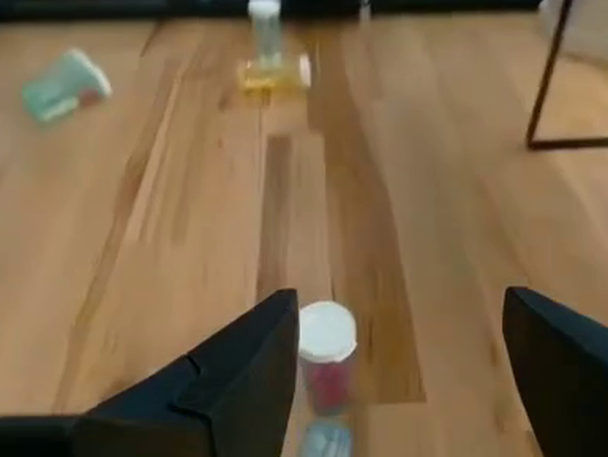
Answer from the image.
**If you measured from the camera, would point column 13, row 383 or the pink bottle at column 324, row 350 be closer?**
The pink bottle at column 324, row 350

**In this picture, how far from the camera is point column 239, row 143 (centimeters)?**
Around 40.9 centimeters

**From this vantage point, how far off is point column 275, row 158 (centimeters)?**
Around 39.3 centimeters

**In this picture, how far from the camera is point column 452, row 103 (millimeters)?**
Around 433 millimeters

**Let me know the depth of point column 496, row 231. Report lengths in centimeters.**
Around 32.5 centimeters

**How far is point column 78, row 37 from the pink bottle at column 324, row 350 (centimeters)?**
Around 48.8 centimeters

